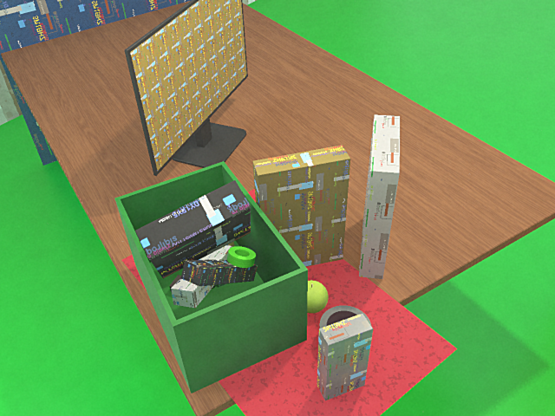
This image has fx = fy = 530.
The box located at (343, 356) is at a depth of 0.9 m.
The spot at pixel (546, 308) is at a depth of 1.9 m.
The spot at pixel (341, 365) is at a depth of 0.9 m.
The spot at pixel (222, 370) is at a depth of 1.0 m.
The spot at pixel (51, 345) is at a depth of 1.8 m.
The spot at pixel (227, 126) is at a depth of 1.7 m.
Of the spot at pixel (210, 249) and the spot at pixel (231, 99), the camera is closer to the spot at pixel (210, 249).
